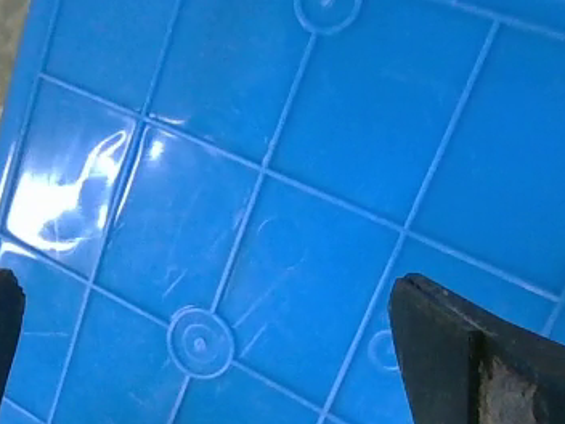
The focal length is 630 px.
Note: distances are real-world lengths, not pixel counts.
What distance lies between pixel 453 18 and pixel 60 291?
0.624 feet

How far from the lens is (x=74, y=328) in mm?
269

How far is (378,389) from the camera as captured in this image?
9.04 inches

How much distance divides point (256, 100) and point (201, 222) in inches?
2.03

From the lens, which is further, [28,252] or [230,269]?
[28,252]

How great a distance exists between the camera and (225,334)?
0.807 feet

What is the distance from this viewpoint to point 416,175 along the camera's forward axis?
0.22 meters

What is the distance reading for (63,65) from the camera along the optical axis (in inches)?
9.99

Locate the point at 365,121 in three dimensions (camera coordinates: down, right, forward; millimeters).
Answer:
(-31, 28, 219)

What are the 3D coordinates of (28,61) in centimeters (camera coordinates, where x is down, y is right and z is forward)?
(-6.4, -10.8, 25.9)

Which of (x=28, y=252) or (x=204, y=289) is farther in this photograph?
(x=28, y=252)

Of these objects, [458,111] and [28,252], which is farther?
[28,252]

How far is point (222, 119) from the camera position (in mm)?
235

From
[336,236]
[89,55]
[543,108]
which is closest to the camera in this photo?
[543,108]

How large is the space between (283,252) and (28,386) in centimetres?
14.2

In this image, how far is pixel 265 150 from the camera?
232mm

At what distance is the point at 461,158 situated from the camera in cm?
21.1

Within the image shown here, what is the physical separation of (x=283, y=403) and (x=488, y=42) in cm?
14.7

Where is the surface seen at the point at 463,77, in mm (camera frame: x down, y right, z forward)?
(-43, 58, 208)

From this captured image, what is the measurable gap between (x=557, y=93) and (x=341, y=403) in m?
0.13

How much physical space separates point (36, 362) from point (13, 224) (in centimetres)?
6.3

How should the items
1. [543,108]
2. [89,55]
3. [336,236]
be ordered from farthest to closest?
[89,55] → [336,236] → [543,108]

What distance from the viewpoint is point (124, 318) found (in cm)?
26.0
